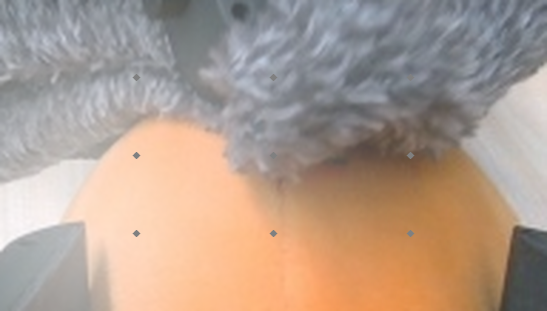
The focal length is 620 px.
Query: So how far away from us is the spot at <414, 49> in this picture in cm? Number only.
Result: 8.9
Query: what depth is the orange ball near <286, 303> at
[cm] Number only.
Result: 8.0
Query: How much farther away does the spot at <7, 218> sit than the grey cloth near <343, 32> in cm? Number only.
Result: 13.9
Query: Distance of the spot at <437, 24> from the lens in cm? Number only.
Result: 9.1
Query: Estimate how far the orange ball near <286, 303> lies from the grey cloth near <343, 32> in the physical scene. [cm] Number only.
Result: 3.8
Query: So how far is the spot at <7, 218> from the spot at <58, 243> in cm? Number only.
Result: 16.1
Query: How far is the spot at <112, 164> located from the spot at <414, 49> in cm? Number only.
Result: 5.9
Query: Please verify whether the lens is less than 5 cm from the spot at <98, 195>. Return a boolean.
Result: false
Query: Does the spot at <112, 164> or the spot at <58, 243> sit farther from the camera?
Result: spot at <112, 164>
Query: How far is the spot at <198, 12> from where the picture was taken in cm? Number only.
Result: 9.8
